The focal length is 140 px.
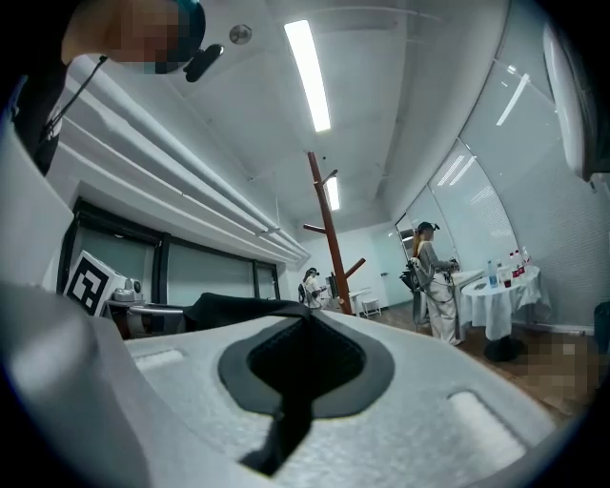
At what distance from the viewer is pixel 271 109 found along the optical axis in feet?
5.371

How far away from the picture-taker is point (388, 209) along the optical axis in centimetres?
438.2

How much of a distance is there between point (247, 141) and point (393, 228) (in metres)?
4.635

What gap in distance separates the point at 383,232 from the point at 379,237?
9.41 inches

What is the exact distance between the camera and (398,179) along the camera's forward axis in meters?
3.206

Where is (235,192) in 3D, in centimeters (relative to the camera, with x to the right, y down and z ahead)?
(-71.9, -48.7, 133.0)

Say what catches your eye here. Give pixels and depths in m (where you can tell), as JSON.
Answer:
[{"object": "coat rack", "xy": [329, 230], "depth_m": 0.541}, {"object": "white-draped table", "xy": [501, 296]}]

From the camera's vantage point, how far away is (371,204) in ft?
15.613

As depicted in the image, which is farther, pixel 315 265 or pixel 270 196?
pixel 315 265

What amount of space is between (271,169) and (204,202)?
179.9 cm

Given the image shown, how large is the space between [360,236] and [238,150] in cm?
408.3

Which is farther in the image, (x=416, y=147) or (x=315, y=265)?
(x=315, y=265)

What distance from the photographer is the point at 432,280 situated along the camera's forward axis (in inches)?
59.61

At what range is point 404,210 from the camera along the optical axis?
11.151ft

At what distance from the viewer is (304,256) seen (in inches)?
178.99

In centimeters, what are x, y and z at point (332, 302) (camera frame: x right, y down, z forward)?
(70.9, 176.7, 385.0)

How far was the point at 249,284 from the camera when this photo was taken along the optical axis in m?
2.686

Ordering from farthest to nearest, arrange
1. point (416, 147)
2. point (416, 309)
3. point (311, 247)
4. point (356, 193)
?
point (311, 247), point (356, 193), point (416, 147), point (416, 309)
